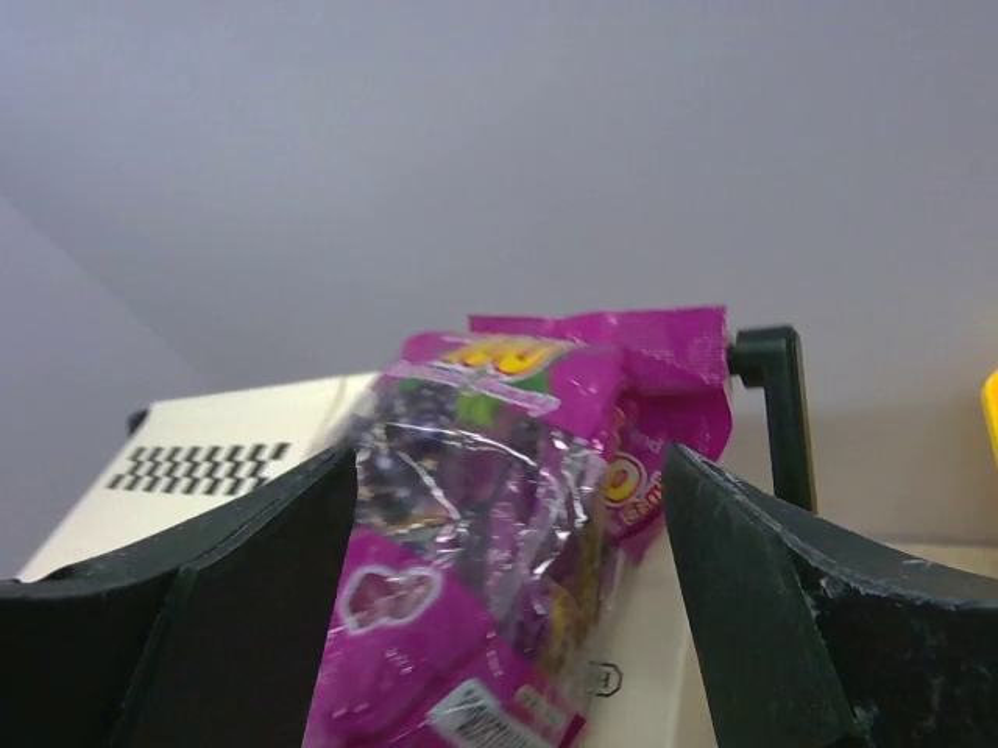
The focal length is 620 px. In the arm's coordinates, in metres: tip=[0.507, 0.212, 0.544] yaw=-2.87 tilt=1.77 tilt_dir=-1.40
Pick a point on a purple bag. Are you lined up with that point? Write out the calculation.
Purple bag: pixel (470, 600)
Going straight down, the gripper lands at: (544, 511)
Offset right in the image: about -0.021 m
Offset up in the image: about -0.020 m
Image right, in the arm's axes = (cos(yaw), sin(yaw)) = (cos(-2.87), sin(-2.87)) = (-0.963, -0.268)
Image up, in the arm's axes = (-sin(yaw), cos(yaw)) = (0.268, -0.963)
Move = offset right * image right + offset up * image up = -0.021 * (-0.963, -0.268) + (-0.020) * (0.268, -0.963) = (0.015, 0.025) m
Goal = tip + move = (0.507, 0.212) + (0.015, 0.025) = (0.522, 0.237) m
Length of the move = sqrt(0.015^2 + 0.025^2) = 0.029 m
Lined up (within 0.02 m)? 0.029 >= 0.02, so no
